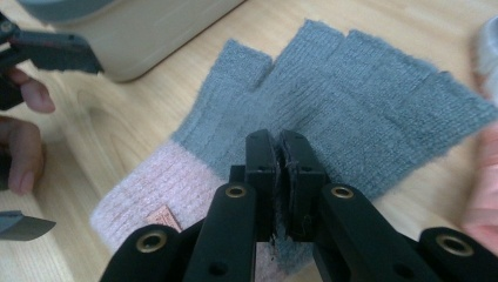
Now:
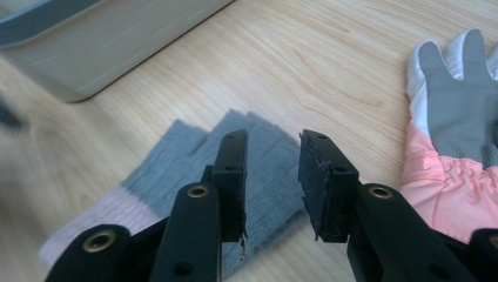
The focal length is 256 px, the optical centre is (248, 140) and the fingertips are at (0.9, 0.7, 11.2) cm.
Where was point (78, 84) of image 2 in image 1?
[129, 63]
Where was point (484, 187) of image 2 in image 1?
out of view
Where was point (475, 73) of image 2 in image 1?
out of view
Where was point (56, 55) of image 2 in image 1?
[114, 32]
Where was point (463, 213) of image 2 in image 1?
out of view
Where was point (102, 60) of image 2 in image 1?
[154, 38]
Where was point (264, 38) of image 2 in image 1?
[314, 15]
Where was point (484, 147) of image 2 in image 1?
out of view
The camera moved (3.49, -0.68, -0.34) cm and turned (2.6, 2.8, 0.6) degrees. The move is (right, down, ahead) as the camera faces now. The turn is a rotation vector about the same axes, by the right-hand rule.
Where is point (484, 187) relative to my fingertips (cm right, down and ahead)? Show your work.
Match in image 1: out of view, so can't triangulate
Depth ≈ 13.6 cm
Right of the camera = (x - centre x) × depth / focal length = (484 - 248) × 13.6 / 256 = 12.5 cm
Down from the camera = (y - centre y) × depth / focal length = (187 - 140) × 13.6 / 256 = 2.5 cm
From the fingertips = (right, down, depth) - fingertips = (12.5, 2.5, 13.6) - (0.9, 0.7, 11.2) = (11.6, 1.8, 2.4) cm
Would the fingertips close on that exact spot? no
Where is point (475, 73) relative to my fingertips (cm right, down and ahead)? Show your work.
Match in image 1: out of view, so can't triangulate
Depth ≈ 19.3 cm
Right of the camera = (x - centre x) × depth / focal length = (475 - 248) × 19.3 / 256 = 17.1 cm
Down from the camera = (y - centre y) × depth / focal length = (73 - 140) × 19.3 / 256 = -5.1 cm
From the fingertips = (right, down, depth) - fingertips = (17.1, -5.1, 19.3) - (0.9, 0.7, 11.2) = (16.2, -5.8, 8.1) cm
Would the fingertips close on that exact spot? no
